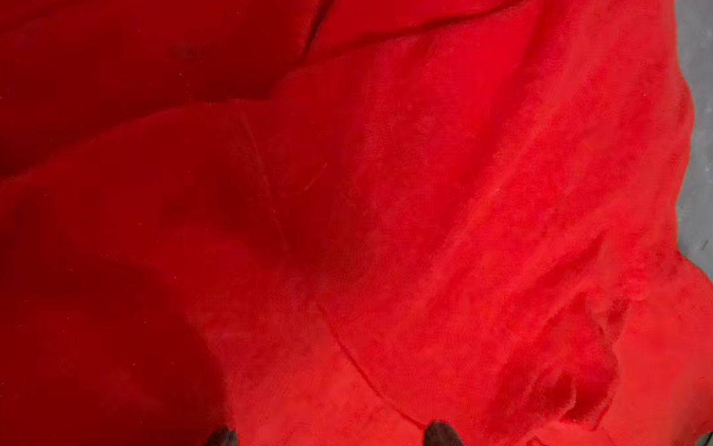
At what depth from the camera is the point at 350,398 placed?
0.122 metres

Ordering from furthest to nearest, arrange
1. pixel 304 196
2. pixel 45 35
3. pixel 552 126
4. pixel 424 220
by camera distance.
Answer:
pixel 552 126, pixel 424 220, pixel 304 196, pixel 45 35

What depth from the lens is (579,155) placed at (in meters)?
0.162

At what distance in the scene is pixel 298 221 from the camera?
0.100 metres

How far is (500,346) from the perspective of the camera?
6.36 inches

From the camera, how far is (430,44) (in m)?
0.110

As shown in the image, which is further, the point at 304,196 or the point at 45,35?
the point at 304,196

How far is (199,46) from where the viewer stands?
8.8 cm

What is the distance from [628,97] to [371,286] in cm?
12.6

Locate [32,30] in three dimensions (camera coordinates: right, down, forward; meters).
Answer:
(-0.055, -0.031, 0.071)

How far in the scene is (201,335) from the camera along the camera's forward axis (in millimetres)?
91

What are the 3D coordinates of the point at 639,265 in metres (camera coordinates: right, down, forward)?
(0.136, 0.019, 0.223)

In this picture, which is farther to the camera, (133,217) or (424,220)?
(424,220)

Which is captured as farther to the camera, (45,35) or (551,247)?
(551,247)

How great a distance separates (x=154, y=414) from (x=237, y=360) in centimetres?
1.9

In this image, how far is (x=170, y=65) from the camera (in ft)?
0.282

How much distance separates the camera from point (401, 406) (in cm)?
13.6

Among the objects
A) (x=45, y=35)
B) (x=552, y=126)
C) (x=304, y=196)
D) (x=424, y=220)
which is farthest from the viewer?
(x=552, y=126)

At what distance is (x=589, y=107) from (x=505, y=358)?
8.8 centimetres

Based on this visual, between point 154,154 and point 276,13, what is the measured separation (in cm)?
3.9

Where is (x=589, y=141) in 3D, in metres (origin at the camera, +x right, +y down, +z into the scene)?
(0.083, -0.028, 0.164)

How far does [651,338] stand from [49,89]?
0.323 meters

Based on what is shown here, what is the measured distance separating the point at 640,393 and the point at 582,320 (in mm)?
153
